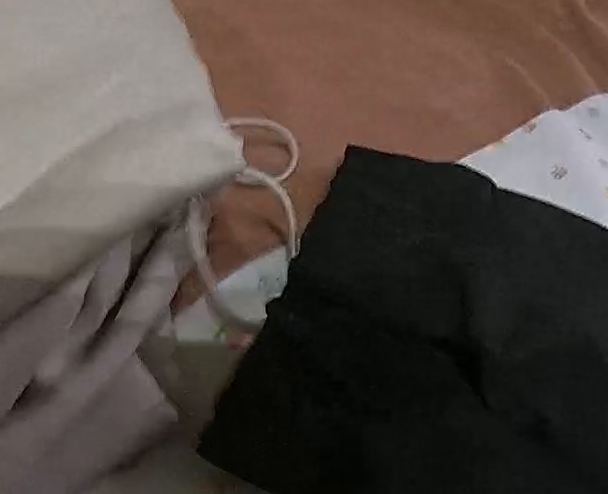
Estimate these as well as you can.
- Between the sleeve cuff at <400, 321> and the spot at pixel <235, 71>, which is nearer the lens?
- the sleeve cuff at <400, 321>
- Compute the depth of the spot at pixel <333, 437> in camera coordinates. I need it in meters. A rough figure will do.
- ~0.10 meters
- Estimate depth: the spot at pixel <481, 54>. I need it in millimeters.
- ~216 millimeters
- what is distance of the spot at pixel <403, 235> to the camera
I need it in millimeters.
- ~127 millimeters
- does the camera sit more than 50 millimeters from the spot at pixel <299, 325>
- yes
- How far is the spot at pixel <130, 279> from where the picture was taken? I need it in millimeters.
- ~131 millimeters
